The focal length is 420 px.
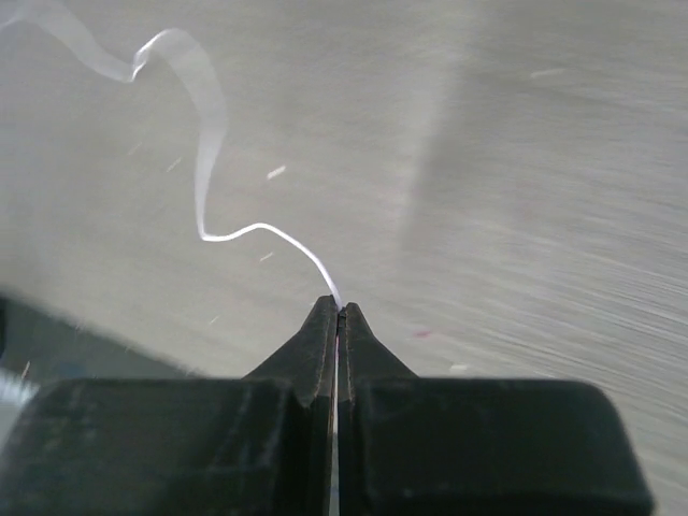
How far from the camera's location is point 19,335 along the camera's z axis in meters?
0.408

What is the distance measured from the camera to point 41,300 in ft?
1.264

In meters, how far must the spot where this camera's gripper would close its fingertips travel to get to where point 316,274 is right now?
0.155

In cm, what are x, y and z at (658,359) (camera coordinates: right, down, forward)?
(19.5, 6.4, 26.0)

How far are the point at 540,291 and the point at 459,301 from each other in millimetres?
50

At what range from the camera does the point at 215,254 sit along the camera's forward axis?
0.321 metres

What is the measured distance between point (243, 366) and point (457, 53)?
0.906 ft

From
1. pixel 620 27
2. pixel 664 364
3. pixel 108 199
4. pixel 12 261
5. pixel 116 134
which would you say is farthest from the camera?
pixel 12 261

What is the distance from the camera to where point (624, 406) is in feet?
0.902

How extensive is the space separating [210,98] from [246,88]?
2.8 cm

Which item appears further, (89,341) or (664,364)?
(89,341)

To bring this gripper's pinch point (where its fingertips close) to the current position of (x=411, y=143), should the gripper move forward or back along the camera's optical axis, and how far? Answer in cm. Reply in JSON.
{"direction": "forward", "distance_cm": 10.9}

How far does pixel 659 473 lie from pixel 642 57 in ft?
0.872

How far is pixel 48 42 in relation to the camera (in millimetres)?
301

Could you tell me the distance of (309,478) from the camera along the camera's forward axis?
2.49 inches

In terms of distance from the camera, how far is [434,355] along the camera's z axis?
29.9 centimetres

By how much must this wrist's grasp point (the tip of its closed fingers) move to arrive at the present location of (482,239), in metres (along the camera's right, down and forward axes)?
(0.089, -0.030, 0.116)

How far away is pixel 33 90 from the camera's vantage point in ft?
1.041

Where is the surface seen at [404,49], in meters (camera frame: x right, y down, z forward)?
(0.034, -0.121, 0.243)

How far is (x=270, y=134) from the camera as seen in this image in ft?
0.919

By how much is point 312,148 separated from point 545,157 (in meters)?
0.142

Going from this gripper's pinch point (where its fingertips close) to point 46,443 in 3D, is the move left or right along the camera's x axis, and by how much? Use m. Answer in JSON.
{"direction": "left", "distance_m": 0.020}

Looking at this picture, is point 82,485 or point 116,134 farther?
point 116,134

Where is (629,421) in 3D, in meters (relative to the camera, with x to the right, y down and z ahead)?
(0.189, 0.109, 0.277)

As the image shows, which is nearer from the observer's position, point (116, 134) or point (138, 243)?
point (116, 134)

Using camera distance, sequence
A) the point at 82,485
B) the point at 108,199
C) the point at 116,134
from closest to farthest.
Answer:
the point at 82,485 → the point at 116,134 → the point at 108,199

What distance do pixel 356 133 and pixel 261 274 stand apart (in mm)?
125
